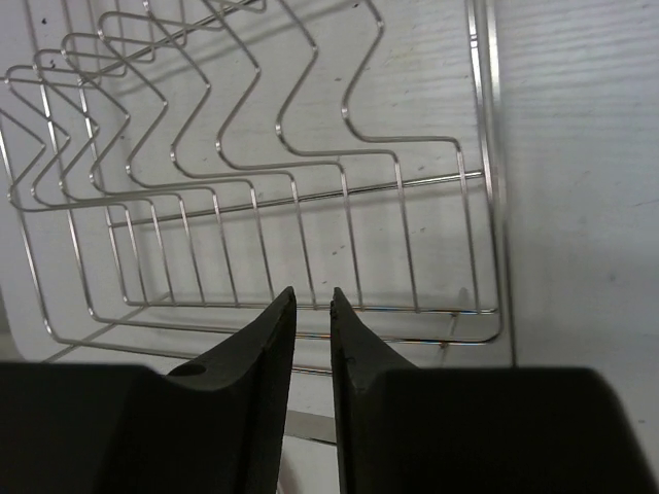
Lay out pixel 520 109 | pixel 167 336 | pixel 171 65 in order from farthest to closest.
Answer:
pixel 167 336
pixel 171 65
pixel 520 109

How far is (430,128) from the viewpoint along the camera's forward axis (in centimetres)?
20.7

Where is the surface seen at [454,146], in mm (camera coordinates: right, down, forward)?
(63, -54, 204)

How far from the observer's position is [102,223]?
360 millimetres

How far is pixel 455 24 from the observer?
193mm

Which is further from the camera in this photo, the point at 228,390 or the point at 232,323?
the point at 232,323

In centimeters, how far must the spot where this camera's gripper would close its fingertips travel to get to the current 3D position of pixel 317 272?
10.8

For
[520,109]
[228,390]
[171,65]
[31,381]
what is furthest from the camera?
[171,65]

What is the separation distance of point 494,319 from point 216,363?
0.169 meters

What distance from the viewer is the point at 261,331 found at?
101 mm

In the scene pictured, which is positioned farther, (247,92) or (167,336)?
(167,336)

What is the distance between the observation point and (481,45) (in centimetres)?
18.9

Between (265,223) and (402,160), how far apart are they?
10.2cm

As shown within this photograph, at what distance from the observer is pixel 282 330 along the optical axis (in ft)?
0.367

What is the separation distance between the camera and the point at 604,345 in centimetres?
18.7

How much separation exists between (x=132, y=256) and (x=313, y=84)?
0.731 ft

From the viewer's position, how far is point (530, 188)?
0.625 ft

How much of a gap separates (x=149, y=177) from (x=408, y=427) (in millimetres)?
330

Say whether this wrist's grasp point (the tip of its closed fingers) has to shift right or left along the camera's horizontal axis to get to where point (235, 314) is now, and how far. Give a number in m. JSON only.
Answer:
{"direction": "left", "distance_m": 0.064}

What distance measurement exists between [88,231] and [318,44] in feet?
0.918

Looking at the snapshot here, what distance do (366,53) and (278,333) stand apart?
175 millimetres

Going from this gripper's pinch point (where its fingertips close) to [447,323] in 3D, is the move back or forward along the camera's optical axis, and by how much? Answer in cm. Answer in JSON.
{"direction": "forward", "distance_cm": 7.3}

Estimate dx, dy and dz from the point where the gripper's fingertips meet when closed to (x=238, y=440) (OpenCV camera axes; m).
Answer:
(-0.007, 0.012, -0.089)

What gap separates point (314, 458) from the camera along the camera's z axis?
0.943 feet

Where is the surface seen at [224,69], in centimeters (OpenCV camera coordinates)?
(-6.9, -12.1, 26.3)

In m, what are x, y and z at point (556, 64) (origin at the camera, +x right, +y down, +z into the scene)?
(0.100, -0.084, 0.176)

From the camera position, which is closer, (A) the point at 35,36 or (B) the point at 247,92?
(B) the point at 247,92
